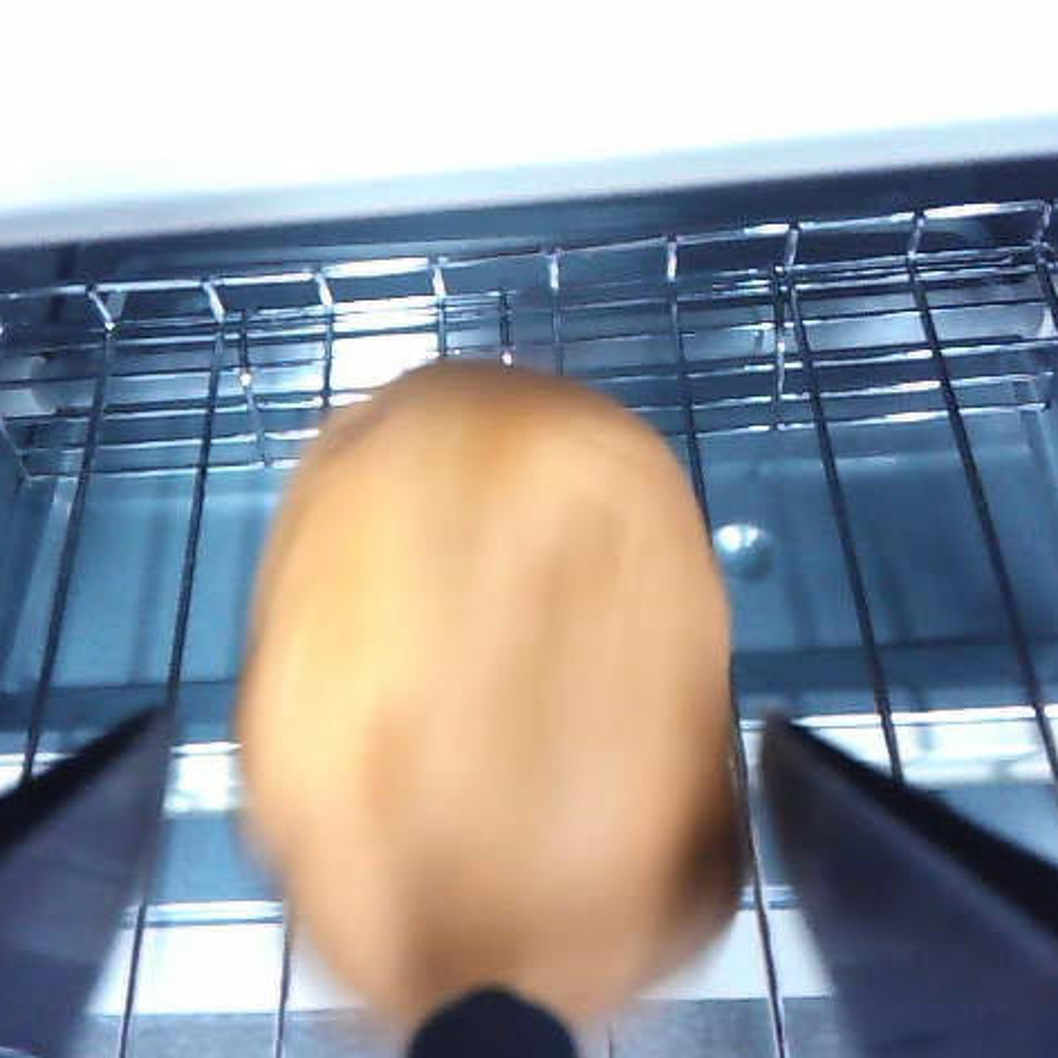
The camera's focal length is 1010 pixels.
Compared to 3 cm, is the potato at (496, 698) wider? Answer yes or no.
yes
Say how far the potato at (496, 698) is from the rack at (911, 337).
around 21.0 cm
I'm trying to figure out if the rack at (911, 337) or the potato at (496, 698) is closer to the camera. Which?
the potato
